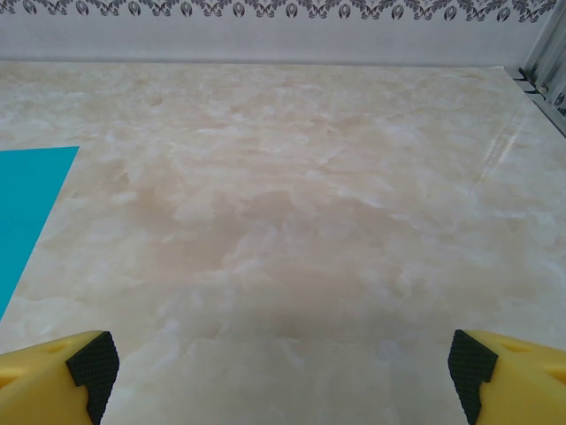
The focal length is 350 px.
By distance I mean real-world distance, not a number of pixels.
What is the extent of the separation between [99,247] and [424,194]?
226 mm

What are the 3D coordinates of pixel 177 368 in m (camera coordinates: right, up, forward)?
(-0.052, -0.074, 0.169)

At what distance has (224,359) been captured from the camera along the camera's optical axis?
173mm

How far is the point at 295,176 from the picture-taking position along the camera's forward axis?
0.870 ft

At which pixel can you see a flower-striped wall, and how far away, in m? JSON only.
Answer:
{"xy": [266, 30], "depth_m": 0.405}

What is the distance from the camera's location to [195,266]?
0.209 metres

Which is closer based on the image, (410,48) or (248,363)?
(248,363)

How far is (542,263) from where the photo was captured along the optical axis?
0.701 feet

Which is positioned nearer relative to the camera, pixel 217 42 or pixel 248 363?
pixel 248 363

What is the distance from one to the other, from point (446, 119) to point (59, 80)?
0.394 metres

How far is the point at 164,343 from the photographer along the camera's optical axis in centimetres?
17.7

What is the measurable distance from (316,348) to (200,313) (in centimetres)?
6.5

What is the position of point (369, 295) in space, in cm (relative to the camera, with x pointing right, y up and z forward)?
(4.9, -4.5, 19.7)

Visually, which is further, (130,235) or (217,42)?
(217,42)

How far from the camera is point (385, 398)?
0.527ft

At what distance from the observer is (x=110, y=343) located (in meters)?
0.092

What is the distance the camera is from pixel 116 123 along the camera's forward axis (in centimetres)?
31.0

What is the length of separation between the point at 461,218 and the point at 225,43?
1.085ft
